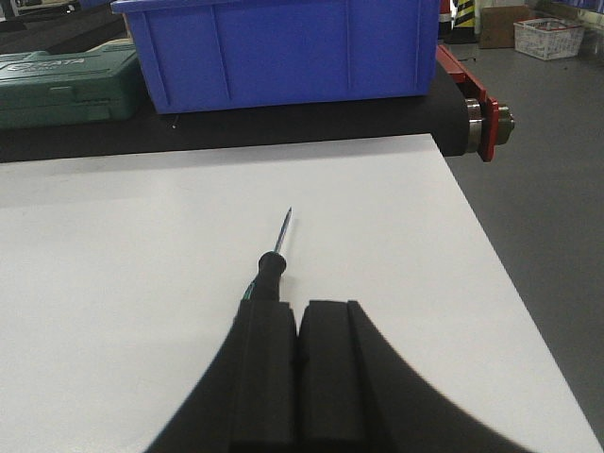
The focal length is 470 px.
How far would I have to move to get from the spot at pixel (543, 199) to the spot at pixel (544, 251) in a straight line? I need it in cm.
Just about 37.7 centimetres.
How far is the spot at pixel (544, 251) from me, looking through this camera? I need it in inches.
64.3 inches from the camera.
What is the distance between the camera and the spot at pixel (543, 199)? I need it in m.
Around 1.925 metres.
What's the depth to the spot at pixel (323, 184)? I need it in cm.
About 59.2 centimetres.
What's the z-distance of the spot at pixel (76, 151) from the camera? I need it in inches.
Roughly 29.5 inches from the viewpoint.
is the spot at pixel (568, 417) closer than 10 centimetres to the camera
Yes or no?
no
